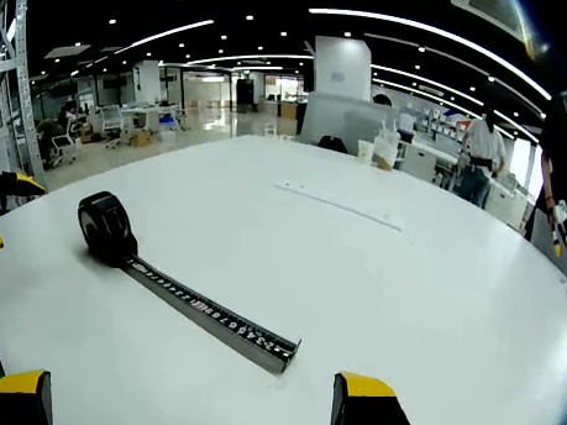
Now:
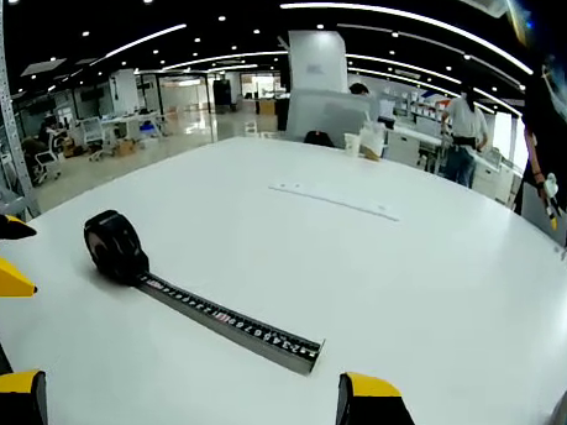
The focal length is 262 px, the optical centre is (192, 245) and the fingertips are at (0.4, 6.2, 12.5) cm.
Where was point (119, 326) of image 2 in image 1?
[102, 308]
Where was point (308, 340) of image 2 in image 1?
[283, 338]
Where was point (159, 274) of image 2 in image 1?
[146, 259]
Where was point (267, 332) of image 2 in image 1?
[242, 326]
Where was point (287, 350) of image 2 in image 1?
[260, 346]
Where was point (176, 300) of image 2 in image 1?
[157, 285]
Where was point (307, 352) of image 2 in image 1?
[281, 351]
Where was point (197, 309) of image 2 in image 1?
[176, 296]
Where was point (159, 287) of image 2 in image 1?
[144, 270]
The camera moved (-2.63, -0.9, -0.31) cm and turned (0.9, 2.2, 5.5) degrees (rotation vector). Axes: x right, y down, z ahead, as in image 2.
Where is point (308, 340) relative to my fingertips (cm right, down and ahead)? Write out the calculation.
Same point in image 1: (283, 338)
Lens distortion: too large to triangulate
Depth ≈ 20.9 cm
Right of the camera ≈ 10.5 cm
Down from the camera ≈ 8.5 cm
From the fingertips = (right, down, depth) - fingertips = (10.5, 8.5, 20.9) - (0.4, 6.2, 12.5) = (10.1, 2.3, 8.4) cm
Would closing now pinch that exact spot? no
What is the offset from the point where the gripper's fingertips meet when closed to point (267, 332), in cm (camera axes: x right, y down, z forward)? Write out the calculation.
Same point in image 1: (242, 326)
Lens distortion: too large to triangulate
Depth ≈ 22.8 cm
Right of the camera ≈ 7.0 cm
Down from the camera ≈ 8.1 cm
From the fingertips = (right, down, depth) - fingertips = (7.0, 8.1, 22.8) - (0.4, 6.2, 12.5) = (6.6, 1.9, 10.3) cm
Would closing now pinch that exact spot? no
